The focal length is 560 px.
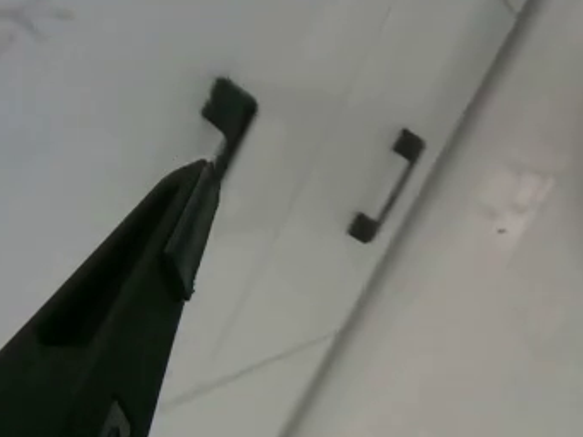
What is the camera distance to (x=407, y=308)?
24.96 inches

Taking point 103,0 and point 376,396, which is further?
point 376,396

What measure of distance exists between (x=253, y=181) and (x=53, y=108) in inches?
4.59

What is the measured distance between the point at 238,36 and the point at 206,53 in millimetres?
17

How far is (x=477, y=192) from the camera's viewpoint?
0.584 m

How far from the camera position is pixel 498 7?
38.9cm

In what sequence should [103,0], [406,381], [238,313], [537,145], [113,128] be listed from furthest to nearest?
[406,381]
[537,145]
[238,313]
[113,128]
[103,0]

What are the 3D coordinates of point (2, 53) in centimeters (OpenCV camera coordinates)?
(-8.9, -5.2, 19.5)

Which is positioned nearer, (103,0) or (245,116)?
(103,0)

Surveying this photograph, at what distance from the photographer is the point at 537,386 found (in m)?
0.578

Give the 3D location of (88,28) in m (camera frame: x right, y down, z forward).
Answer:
(-0.068, -0.065, 0.207)

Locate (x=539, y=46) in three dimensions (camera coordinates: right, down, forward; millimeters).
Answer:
(226, -158, 484)

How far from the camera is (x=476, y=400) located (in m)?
0.616

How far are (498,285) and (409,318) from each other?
0.109 m

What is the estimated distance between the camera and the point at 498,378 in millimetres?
600

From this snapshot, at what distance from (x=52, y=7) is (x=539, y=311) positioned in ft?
1.771

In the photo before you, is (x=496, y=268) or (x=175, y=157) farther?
(x=496, y=268)

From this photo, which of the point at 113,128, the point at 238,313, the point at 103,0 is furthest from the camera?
the point at 238,313

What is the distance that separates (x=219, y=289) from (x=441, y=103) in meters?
0.209

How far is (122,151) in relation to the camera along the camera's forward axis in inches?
9.62

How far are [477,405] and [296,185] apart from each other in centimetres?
41.6

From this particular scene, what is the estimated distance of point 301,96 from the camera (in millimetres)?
298

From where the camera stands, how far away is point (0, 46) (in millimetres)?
193
